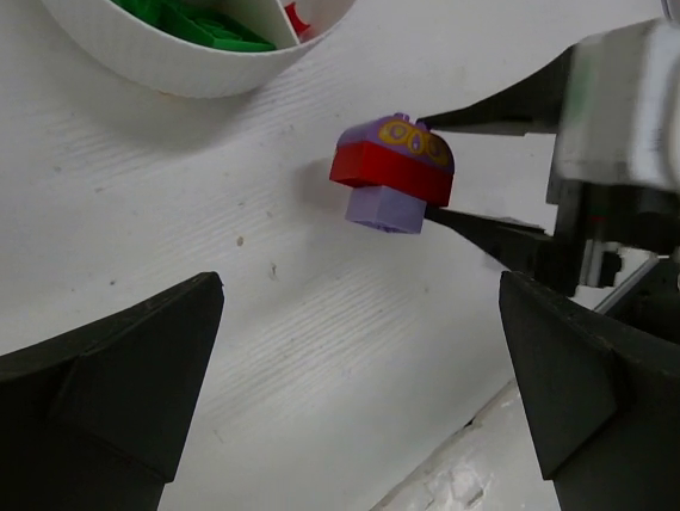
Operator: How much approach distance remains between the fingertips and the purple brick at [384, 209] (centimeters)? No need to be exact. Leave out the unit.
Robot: 8
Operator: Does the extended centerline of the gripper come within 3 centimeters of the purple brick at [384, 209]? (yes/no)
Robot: No.
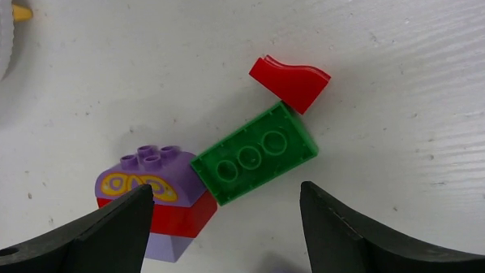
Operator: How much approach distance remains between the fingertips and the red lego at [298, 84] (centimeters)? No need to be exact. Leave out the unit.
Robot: 3
